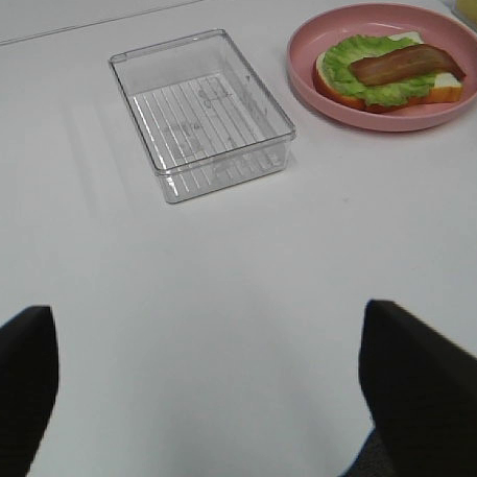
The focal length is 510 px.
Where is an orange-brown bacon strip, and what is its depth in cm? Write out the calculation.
Position in the image: (421, 58)
Opposite edges: (349, 67), (454, 61)
Size in pixels = √((454 - 349)² + (67 - 61)²) = 105 px
Actual size ≈ 11.1 cm
Depth = focal length × actual size / size in pixels = 510 × 11.1 / 105 = 53.9 cm
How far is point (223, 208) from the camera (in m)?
0.469
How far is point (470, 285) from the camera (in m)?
0.404
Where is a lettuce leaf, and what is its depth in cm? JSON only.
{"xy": [356, 48], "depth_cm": 57.1}
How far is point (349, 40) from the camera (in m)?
0.578
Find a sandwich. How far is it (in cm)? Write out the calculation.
Position in the image: (370, 74)
Opposite edges: (313, 77), (460, 68)
Size in pixels = √((460 - 313)² + (77 - 68)²) = 147 px
Actual size ≈ 15.3 cm
Depth = focal length × actual size / size in pixels = 510 × 15.3 / 147 = 53.1 cm
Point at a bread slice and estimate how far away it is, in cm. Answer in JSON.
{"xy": [446, 91], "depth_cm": 52.7}
